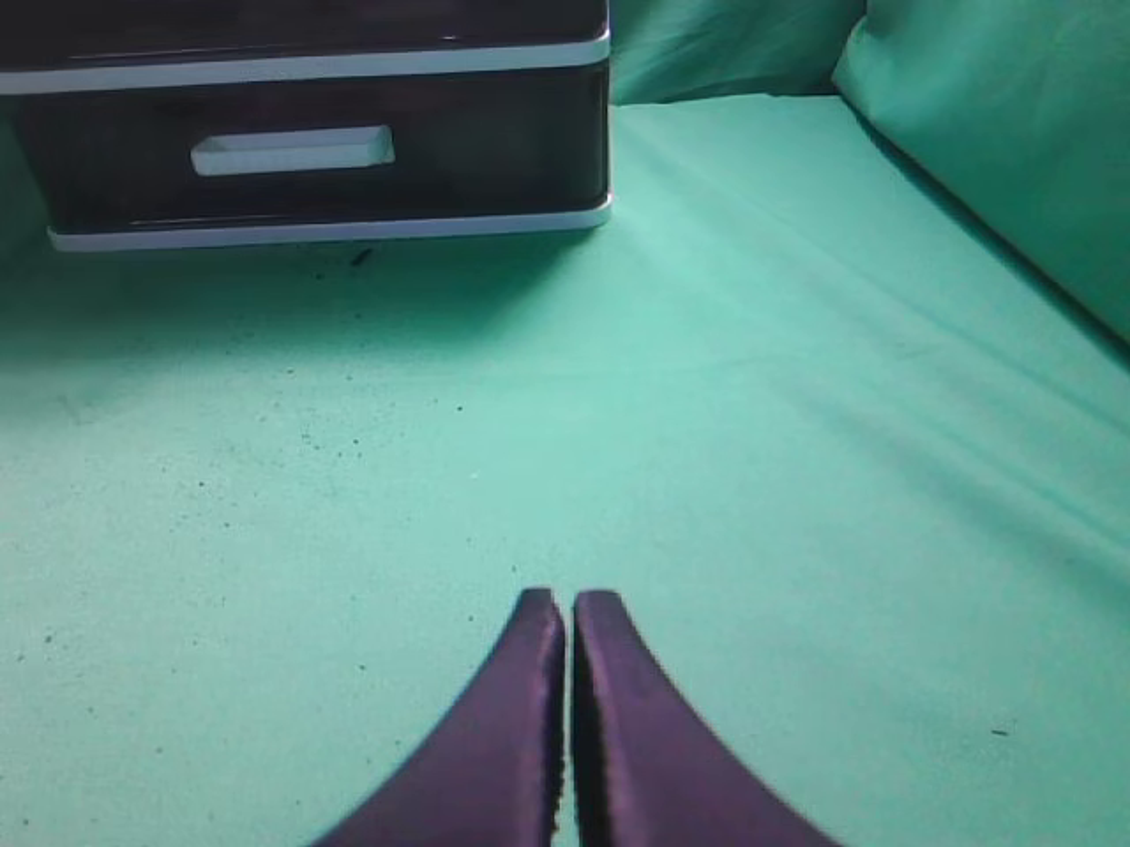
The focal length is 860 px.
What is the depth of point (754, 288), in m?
0.43
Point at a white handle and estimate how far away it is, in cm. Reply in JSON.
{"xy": [359, 145], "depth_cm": 43.3}
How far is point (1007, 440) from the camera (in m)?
0.33
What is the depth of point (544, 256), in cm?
46.5
